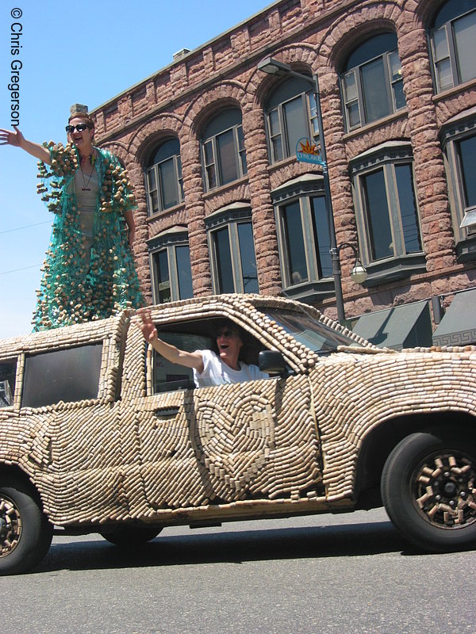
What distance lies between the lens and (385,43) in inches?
873

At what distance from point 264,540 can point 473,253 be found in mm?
13922

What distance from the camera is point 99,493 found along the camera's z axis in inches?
244

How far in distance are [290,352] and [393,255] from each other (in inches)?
640

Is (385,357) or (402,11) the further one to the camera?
(402,11)

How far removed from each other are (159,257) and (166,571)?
22936mm

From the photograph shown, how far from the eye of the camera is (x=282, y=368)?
5527 mm

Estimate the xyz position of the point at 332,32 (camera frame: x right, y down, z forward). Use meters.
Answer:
(2.58, -7.75, 22.84)

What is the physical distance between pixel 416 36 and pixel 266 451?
18.0 meters

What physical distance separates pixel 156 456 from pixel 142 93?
80.2ft

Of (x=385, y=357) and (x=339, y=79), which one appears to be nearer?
(x=385, y=357)

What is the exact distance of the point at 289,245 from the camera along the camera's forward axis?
2411 cm

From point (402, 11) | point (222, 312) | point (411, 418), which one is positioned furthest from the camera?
point (402, 11)

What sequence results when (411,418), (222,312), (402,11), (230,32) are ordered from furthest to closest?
1. (230,32)
2. (402,11)
3. (222,312)
4. (411,418)

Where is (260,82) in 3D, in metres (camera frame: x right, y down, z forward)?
(0.66, -6.88, 24.61)

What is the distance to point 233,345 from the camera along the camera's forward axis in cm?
616

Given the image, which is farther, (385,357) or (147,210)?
(147,210)

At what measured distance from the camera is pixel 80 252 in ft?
28.9

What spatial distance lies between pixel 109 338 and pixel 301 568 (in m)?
2.45

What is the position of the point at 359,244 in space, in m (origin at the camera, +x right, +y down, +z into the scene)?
(3.21, -1.91, 22.11)

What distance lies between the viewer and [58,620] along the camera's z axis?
434 centimetres

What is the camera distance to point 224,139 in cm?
2625

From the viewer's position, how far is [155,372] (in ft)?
20.7
